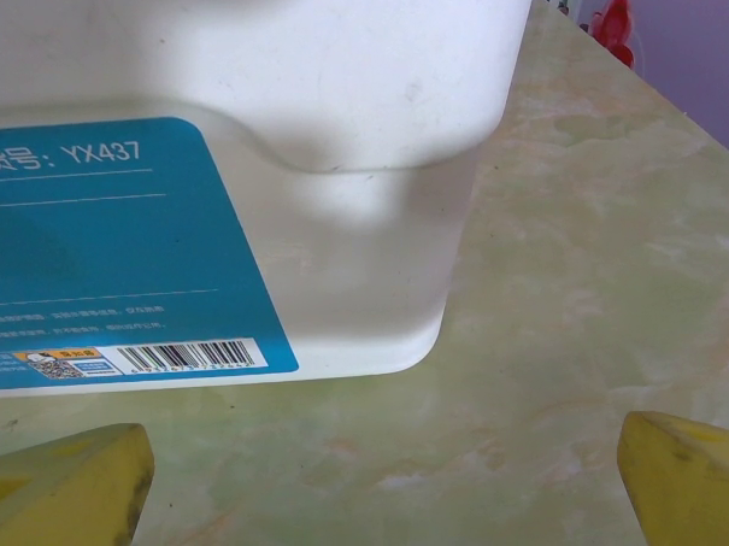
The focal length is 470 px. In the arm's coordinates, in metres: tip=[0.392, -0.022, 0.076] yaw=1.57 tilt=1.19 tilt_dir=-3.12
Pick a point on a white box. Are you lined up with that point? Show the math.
White box: at (383, 269)
Where the gripper would land if lowered vertically: (396, 525)
Offset right in the image ≈ 0.001 m
Offset up in the image ≈ 0.039 m
Image right, in the arm's axes = (cos(yaw), sin(yaw)) = (cos(1.57), sin(1.57)) = (0.001, 1.000)
Image up, in the arm's axes = (-sin(yaw), cos(yaw)) = (-1.000, 0.001)
Move = offset right × image right + offset up × image up = 0.001 × (0.001, 1.000) + 0.039 × (-1.000, 0.001) = (-0.039, 0.001) m
New position = tip + move = (0.392, -0.022) + (-0.039, 0.001) = (0.353, -0.021) m
Length of the move = √((-0.039)² + 0.001²) = 0.039 m
Lined up (within 0.02 m)? 0.039 ≥ 0.02, so no
